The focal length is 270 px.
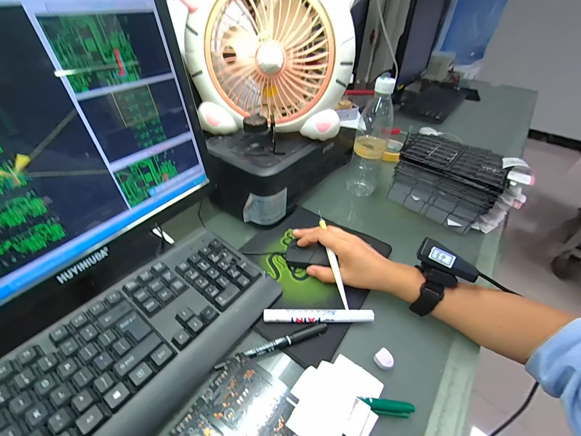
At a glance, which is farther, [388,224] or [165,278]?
[388,224]

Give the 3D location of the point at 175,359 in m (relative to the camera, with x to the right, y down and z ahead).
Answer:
(-0.125, 0.154, 0.294)

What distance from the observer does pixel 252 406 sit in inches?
8.20

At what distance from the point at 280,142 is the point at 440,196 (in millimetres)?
318

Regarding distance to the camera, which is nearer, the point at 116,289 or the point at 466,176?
the point at 116,289

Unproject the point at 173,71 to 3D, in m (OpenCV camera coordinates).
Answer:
(-0.153, -0.191, 0.353)

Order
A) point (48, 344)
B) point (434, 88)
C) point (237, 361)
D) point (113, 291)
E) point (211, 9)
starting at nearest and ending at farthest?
1. point (237, 361)
2. point (48, 344)
3. point (113, 291)
4. point (211, 9)
5. point (434, 88)

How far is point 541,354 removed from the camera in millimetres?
299

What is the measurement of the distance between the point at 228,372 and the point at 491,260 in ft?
1.545

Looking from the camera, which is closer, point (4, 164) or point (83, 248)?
point (4, 164)

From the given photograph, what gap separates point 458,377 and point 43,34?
559mm

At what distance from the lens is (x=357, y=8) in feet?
4.726

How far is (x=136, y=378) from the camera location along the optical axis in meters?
0.273

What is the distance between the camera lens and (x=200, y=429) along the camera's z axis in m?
0.195

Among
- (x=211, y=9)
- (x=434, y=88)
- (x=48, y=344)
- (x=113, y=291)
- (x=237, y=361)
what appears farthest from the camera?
(x=434, y=88)

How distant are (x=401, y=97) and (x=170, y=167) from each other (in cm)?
119.7

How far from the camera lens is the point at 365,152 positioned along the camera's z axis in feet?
1.747

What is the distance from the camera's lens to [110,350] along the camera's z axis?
0.287 meters

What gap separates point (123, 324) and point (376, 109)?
508 millimetres

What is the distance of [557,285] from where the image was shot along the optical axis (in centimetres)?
151.8

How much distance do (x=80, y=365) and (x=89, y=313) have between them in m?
0.058

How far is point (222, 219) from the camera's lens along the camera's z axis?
1.629 feet

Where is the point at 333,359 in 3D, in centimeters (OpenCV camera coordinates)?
(5.2, 17.1, 32.6)
